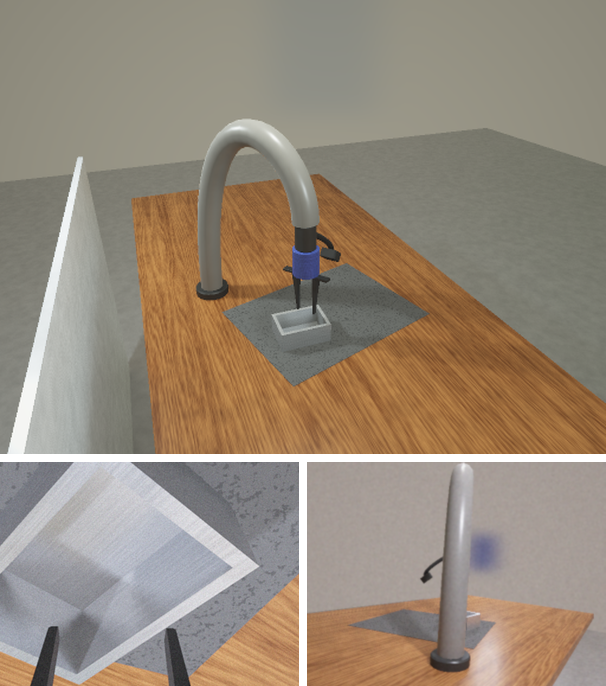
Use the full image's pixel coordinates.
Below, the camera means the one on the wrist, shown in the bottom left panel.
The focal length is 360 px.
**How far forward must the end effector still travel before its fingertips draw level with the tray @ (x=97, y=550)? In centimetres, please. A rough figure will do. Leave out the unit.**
7

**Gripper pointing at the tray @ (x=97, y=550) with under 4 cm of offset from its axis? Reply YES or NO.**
YES

